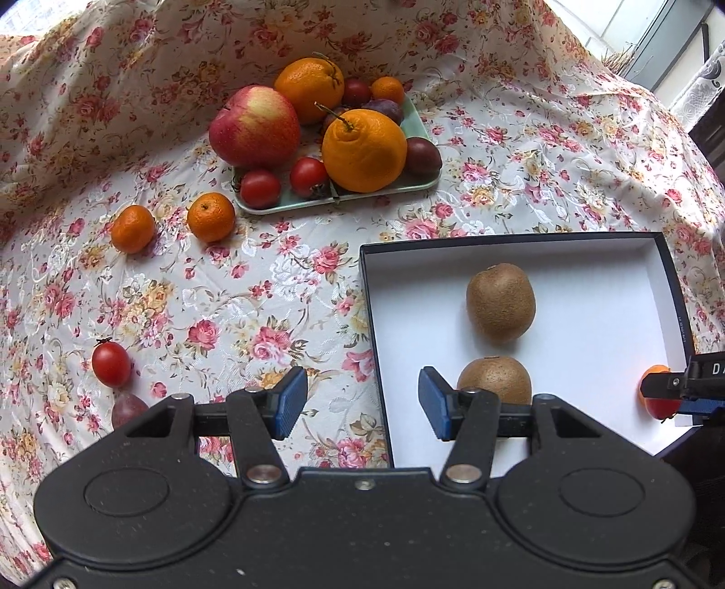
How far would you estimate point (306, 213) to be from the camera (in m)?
0.275

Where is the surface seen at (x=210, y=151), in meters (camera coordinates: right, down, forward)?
(-0.156, -0.145, 0.292)

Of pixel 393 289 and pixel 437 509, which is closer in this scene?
pixel 437 509

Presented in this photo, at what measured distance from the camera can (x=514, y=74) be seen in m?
0.349

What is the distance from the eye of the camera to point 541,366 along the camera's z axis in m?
0.241

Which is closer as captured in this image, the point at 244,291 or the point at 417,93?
the point at 244,291

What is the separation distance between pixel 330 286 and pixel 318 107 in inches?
6.27

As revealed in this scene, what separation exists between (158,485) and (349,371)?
18.7 cm

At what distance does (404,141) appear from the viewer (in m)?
0.246

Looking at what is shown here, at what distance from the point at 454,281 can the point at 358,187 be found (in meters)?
0.105

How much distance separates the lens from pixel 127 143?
28.1 centimetres

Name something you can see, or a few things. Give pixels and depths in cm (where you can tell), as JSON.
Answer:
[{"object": "small tomato", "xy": [110, 364], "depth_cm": 19.5}, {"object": "plum", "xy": [129, 410]}, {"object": "apple", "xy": [254, 127], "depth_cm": 22.2}, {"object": "pale green tray", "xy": [290, 202], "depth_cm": 27.4}, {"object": "floral cloth", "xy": [272, 295], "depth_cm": 24.8}, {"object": "box", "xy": [372, 317]}]

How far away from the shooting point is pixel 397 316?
0.811 feet

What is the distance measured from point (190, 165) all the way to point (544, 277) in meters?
0.346

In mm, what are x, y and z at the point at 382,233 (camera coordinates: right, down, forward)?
(14, -50, 272)

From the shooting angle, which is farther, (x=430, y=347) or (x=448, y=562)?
(x=430, y=347)

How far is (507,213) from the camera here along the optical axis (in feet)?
0.935

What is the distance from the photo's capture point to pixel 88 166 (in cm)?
27.9
